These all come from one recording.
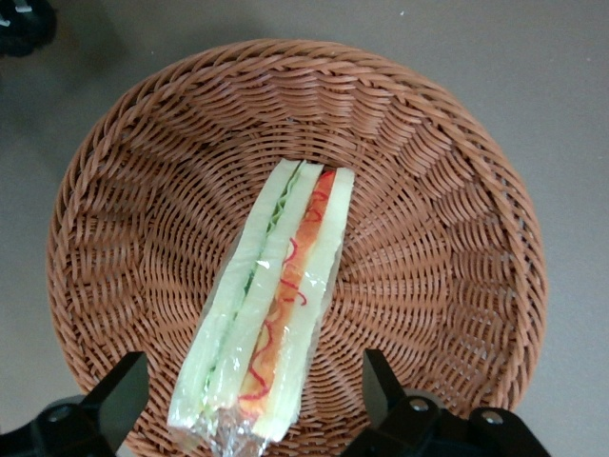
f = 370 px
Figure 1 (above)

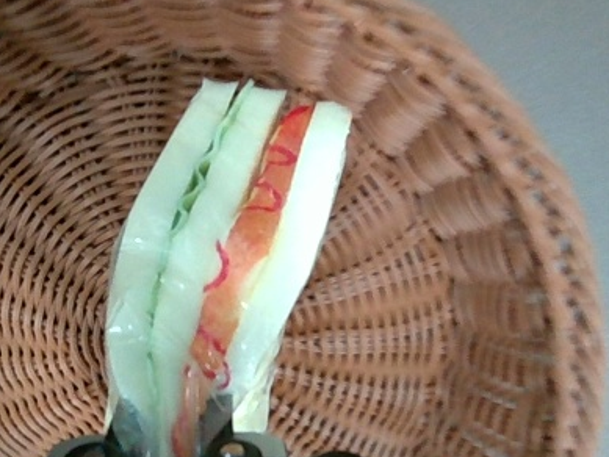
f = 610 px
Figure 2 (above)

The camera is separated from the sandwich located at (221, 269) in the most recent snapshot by 148 millimeters.
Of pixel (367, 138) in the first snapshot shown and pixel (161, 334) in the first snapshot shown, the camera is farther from pixel (161, 334) in the first snapshot shown.
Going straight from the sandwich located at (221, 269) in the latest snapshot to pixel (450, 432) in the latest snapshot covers 140 millimeters.
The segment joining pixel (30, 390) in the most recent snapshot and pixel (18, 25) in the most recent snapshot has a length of 148 millimeters.
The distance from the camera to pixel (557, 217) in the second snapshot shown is 190 millimeters.
